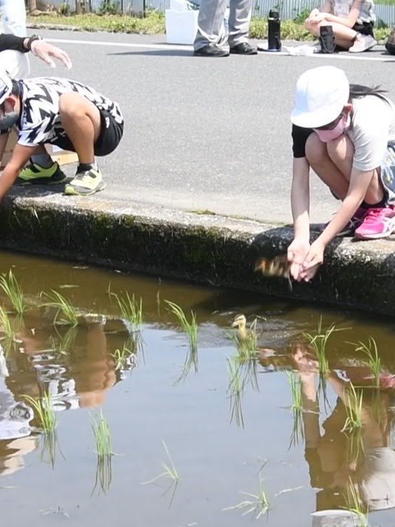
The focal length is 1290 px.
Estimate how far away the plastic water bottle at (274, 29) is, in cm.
1219.5
